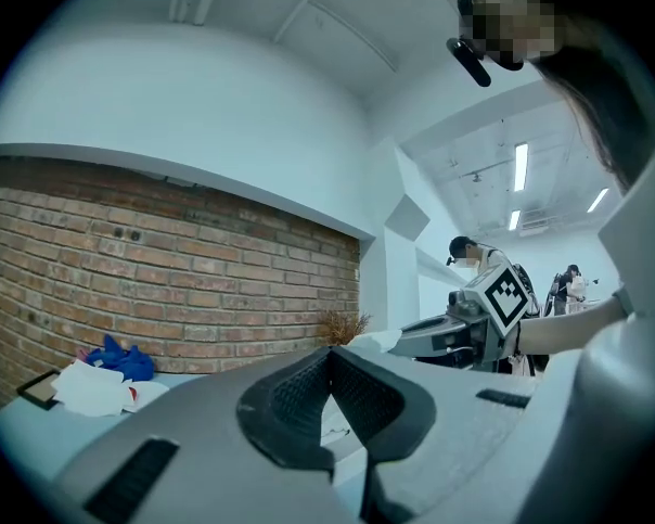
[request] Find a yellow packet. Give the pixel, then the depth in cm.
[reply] I can't see the yellow packet here.
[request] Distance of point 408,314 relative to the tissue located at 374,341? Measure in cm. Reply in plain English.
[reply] Close to 88.6 centimetres.
